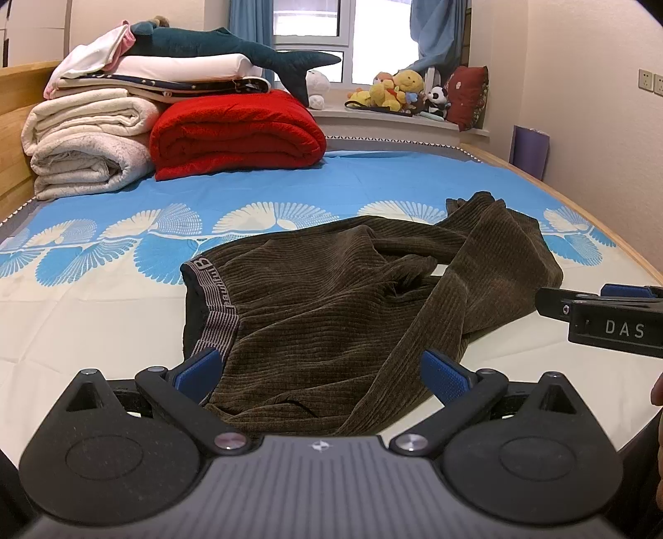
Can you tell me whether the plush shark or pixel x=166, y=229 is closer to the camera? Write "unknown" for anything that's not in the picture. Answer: pixel x=166, y=229
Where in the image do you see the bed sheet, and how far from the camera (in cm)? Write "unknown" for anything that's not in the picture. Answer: x=373, y=178, 89.4 cm
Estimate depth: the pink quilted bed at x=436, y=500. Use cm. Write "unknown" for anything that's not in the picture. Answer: unknown
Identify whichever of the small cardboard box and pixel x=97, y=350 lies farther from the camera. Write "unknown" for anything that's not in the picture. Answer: unknown
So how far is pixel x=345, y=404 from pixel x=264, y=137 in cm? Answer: approximately 83.1 cm
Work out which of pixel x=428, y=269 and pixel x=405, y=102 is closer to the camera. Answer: pixel x=428, y=269
